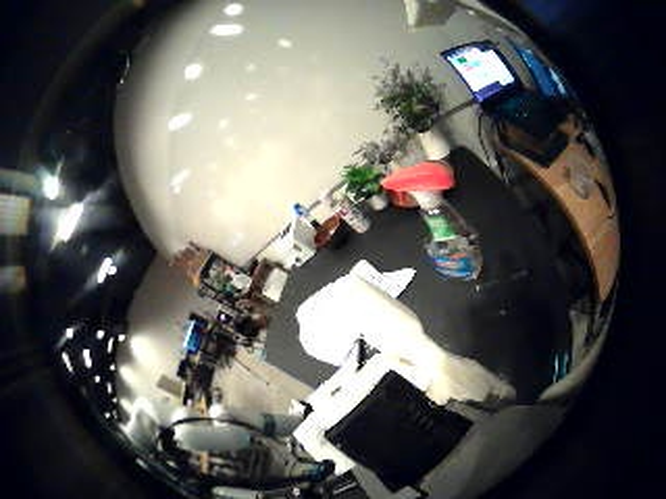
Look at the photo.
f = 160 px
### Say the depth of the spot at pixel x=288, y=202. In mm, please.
1115 mm

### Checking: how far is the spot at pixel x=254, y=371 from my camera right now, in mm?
1956 mm

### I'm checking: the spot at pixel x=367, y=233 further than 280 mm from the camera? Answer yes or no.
Yes

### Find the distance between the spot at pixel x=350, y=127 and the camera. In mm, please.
655 mm

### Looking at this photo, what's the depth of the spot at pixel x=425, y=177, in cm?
15.8 cm

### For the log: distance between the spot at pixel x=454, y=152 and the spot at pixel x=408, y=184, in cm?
61.4 cm

